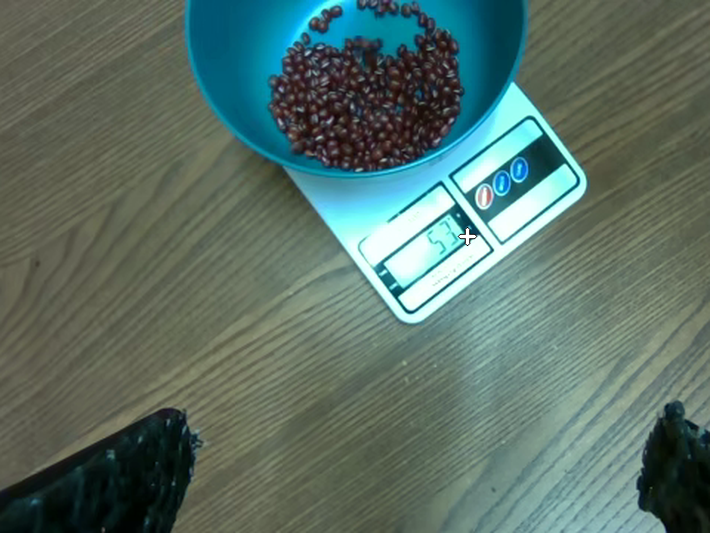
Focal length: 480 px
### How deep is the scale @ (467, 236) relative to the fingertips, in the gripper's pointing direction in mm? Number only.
211

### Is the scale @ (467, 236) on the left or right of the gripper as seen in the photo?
right

